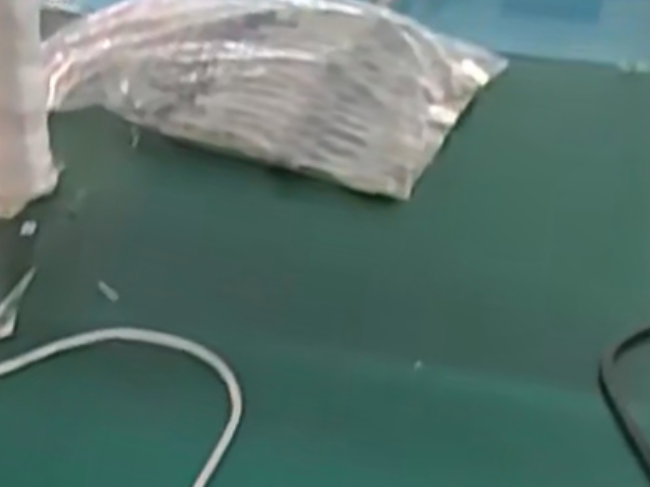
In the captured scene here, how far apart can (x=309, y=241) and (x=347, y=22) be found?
0.323 metres

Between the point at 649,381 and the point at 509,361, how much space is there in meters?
0.082

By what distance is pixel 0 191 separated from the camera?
85.5 centimetres

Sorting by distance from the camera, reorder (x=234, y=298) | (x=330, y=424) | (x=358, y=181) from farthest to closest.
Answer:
(x=358, y=181) > (x=234, y=298) > (x=330, y=424)

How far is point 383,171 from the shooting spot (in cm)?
89.4

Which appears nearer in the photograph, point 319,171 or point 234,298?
point 234,298

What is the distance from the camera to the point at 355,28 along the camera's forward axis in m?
1.076

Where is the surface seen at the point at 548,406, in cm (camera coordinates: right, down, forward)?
(13.3, 9.8, 69.4)

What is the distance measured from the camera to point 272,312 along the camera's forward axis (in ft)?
2.434

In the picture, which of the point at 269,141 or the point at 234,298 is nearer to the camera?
the point at 234,298

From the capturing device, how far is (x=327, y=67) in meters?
0.984

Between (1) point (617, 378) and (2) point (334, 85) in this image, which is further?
(2) point (334, 85)

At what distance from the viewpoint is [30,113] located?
85.2 centimetres

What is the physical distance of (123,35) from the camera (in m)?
1.143

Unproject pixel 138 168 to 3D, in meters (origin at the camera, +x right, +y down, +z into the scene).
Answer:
(-0.156, -0.063, 0.930)

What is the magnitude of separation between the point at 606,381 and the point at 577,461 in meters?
0.055

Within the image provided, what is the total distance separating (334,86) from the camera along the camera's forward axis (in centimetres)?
97.5

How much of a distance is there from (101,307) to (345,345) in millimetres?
164

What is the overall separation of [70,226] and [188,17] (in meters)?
0.412

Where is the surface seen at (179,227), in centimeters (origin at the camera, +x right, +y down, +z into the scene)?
(-11.0, -1.2, 84.3)

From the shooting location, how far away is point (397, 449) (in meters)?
0.674

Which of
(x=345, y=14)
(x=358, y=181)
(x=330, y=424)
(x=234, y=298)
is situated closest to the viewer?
(x=330, y=424)

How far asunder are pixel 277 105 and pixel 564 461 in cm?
40.6
